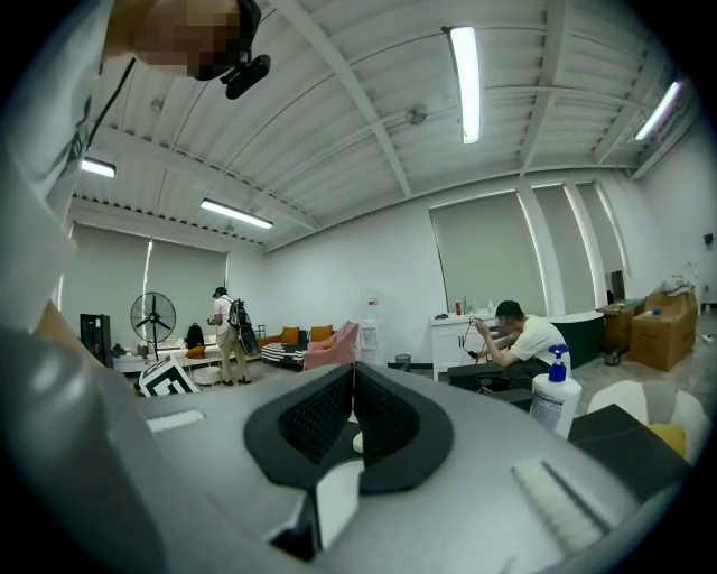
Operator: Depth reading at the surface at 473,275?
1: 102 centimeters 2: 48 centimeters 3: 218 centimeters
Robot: 3
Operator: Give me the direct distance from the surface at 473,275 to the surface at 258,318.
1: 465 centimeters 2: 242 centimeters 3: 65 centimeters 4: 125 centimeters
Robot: 1
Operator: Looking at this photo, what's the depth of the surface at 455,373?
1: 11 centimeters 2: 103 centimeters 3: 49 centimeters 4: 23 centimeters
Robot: 4
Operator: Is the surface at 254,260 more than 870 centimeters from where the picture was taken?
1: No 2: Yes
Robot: 1
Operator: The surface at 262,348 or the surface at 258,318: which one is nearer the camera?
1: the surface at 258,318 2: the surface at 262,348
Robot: 2
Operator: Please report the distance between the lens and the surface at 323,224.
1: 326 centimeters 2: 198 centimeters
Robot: 1
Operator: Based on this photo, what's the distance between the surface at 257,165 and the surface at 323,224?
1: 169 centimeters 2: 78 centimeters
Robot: 1
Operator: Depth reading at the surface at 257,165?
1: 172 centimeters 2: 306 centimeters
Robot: 1
